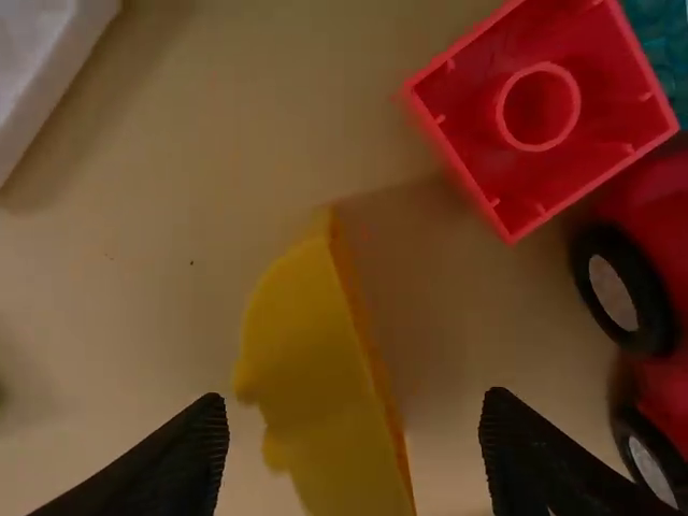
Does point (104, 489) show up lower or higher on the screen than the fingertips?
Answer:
lower
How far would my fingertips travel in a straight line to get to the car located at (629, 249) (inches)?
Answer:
roughly 2.6in
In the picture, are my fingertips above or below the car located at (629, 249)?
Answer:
below
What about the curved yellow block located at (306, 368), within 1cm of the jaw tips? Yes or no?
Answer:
no
